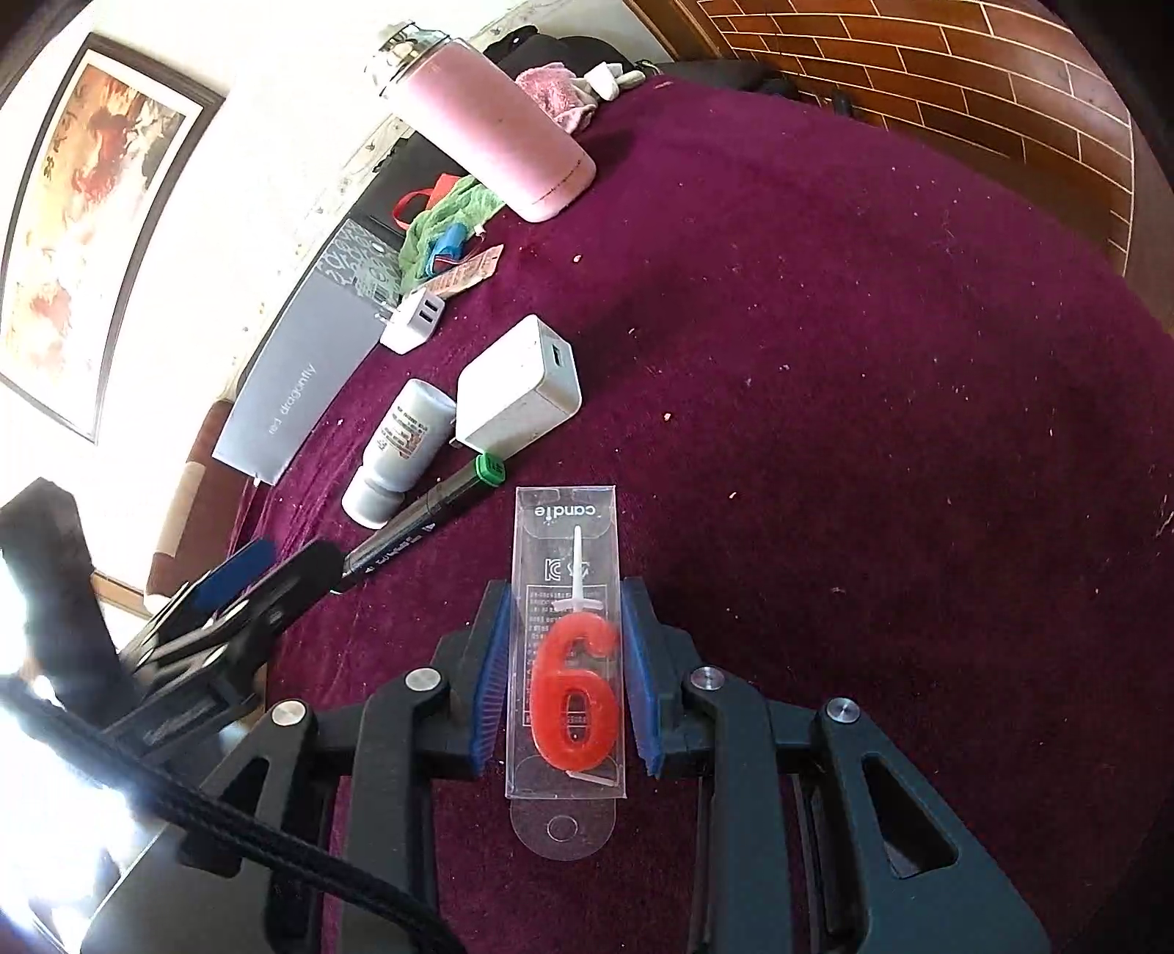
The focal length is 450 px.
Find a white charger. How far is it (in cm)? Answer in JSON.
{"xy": [519, 389], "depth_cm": 16.6}
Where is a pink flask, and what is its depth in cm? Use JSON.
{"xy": [450, 111], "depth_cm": 19.6}
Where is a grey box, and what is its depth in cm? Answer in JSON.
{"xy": [328, 326], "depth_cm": 36.6}
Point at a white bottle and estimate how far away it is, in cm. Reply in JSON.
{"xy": [417, 425], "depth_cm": 21.1}
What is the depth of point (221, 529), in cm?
128.7
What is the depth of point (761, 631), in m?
0.098
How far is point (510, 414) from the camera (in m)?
0.171
